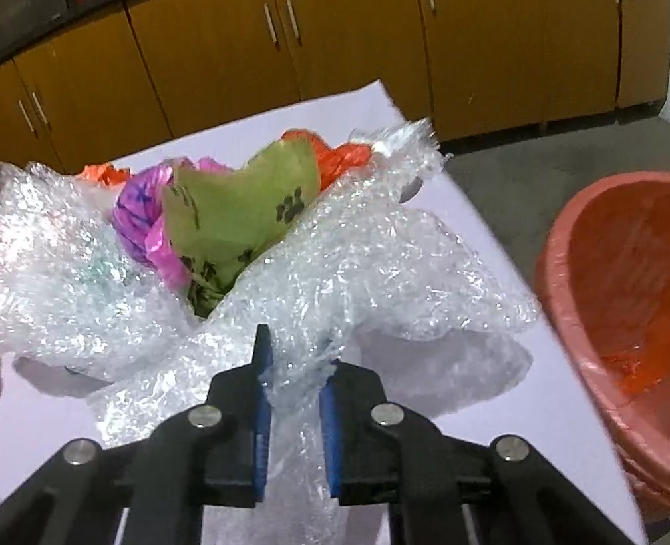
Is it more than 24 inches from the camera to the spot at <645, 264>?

no

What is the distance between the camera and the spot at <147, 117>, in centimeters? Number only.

98.3

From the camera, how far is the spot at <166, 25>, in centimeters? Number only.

83.1

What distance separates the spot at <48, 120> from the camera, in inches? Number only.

35.8

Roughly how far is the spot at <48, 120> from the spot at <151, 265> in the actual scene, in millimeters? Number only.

1078

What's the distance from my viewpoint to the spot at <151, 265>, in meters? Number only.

0.225

